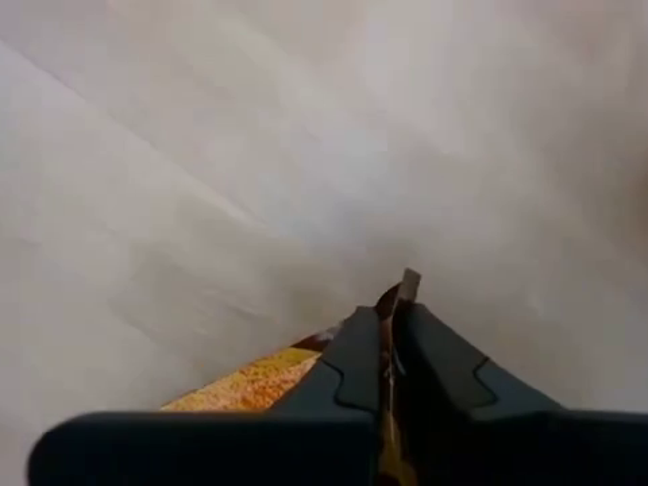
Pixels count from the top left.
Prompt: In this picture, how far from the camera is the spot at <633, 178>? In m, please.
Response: About 0.120 m.

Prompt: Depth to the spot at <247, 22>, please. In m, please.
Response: About 0.133 m.

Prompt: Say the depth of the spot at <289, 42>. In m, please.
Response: About 0.131 m.

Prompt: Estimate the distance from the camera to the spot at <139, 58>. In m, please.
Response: About 0.136 m.

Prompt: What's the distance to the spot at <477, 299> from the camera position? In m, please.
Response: About 0.123 m.

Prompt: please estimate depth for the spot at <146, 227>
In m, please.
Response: About 0.133 m.

